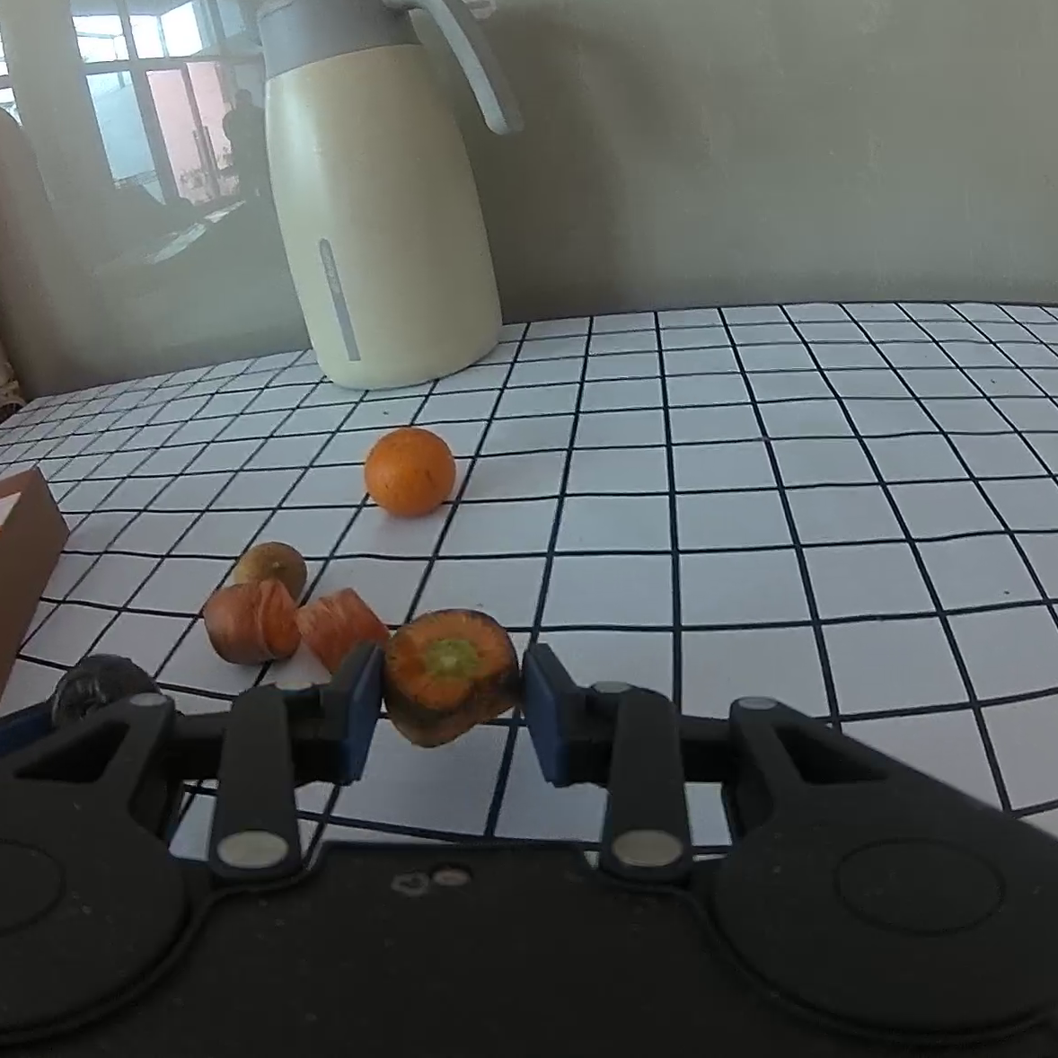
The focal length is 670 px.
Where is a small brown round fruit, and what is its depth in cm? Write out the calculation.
Location: (267, 561)
Edge pixels: (240, 558), (306, 577)
Span in the image = sqrt((306 - 240)^2 + (577 - 558)^2) = 69 px
Actual span ≈ 2.7 cm
Distance = focal length * actual span / span in the image = 670 * 2.7 / 69 = 26.2 cm
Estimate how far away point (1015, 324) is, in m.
0.336
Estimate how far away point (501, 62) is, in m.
0.413
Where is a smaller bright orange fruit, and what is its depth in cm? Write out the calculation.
Location: (411, 463)
Edge pixels: (365, 471), (455, 471)
Span in the image = 455 - 365 = 90 px
Actual span ≈ 3.9 cm
Distance = focal length * actual span / span in the image = 670 * 3.9 / 90 = 29.0 cm
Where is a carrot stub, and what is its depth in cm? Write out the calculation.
Location: (336, 621)
Edge pixels: (308, 645), (372, 610)
Span in the image = sqrt((372 - 308)^2 + (645 - 610)^2) = 73 px
Actual span ≈ 2.4 cm
Distance = focal length * actual span / span in the image = 670 * 2.4 / 73 = 22.0 cm
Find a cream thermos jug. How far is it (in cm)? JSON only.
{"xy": [386, 244], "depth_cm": 37.3}
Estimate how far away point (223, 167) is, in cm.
50.3
